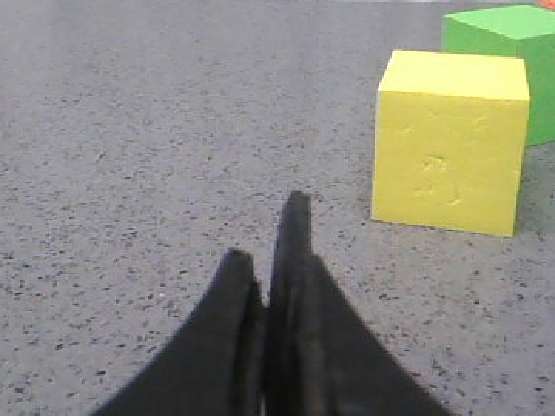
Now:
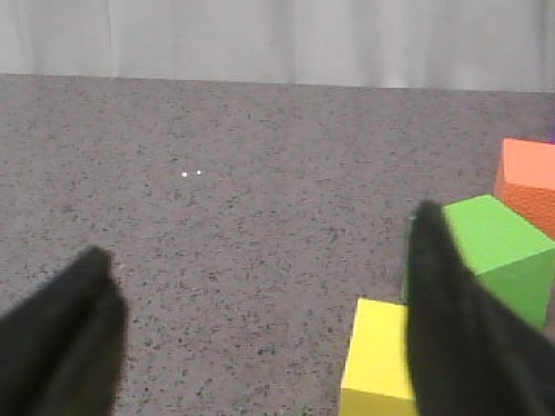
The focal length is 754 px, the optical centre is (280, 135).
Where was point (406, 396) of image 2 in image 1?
[449, 93]
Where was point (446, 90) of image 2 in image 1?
[473, 2]
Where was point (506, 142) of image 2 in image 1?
out of view
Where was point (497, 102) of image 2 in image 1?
hidden
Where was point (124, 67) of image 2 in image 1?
out of view
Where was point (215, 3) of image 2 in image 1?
out of view
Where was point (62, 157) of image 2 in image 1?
[84, 41]
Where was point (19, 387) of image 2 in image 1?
on the gripper
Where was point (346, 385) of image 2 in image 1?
[383, 88]
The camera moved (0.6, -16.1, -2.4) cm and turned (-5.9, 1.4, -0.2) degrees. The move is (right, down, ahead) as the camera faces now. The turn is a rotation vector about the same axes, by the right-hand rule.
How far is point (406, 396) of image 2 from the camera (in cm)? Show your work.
Same point in image 1: (449, 93)
Lens distortion: small
Corrected for the turn = (449, 93) rotated by (5.9, -1.4, 0.2) degrees = (432, 15)
Shift in y = 15 - 396 = -381 px
Pixels from centre = 15 - 135 = -120 px
Depth = (focal length × move down - pixels from centre × move ahead) / shift = (754 × (-16.1) - (-120) × (-2.4)) / (-381) = (-12139.4 - 288) / (-381) = -12427.4 / (-381) = 32.6 cm
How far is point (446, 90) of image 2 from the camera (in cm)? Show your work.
Same point in image 1: (473, 2)
Lens distortion: small
Corrected for the turn = (473, 2) rotated by (5.9, -1.4, 0.2) degrees = (458, -78)
Shift in y = -78 - 90 = -168 px
Pixels from centre = -78 - 135 = -213 px
Depth = (focal length × move down - pixels from centre × move ahead) / shift = (754 × (-16.1) - (-213) × (-2.4)) / (-168) = (-12139.4 - 511.2) / (-168) = -12650.6 / (-168) = 75.3 cm
